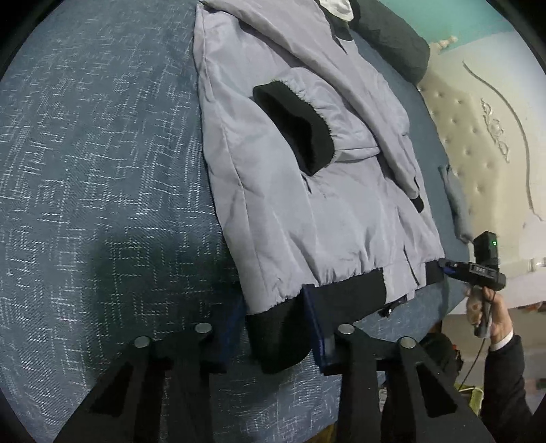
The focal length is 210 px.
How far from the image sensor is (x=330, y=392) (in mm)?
144

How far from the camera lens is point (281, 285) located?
0.370 ft

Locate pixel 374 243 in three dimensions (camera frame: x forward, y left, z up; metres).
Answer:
(0.192, -0.100, -0.011)

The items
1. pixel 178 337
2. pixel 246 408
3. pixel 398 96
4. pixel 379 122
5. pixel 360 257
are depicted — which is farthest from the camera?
pixel 398 96

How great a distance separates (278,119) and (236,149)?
0.203 feet

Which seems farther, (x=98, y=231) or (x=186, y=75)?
(x=186, y=75)

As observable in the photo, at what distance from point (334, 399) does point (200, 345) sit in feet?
0.537

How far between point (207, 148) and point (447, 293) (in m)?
0.654

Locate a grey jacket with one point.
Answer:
[290, 211]

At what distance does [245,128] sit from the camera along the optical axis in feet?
0.425

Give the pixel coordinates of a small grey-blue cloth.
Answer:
(457,204)

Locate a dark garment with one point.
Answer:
[392,44]

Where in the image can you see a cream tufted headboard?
[478,136]

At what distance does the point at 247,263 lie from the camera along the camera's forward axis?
11.3 centimetres

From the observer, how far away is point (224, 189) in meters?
0.123

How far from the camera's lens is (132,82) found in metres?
0.098

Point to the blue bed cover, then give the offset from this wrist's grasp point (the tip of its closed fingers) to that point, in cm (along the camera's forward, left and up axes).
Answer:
(102, 170), offset (-4.4, 9.7, 7.0)

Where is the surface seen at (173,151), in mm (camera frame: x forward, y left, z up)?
(113, 62, 50)

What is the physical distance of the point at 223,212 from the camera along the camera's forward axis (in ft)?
0.405

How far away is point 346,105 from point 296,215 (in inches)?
7.08

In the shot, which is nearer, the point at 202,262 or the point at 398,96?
the point at 202,262

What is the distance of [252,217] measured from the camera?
118mm
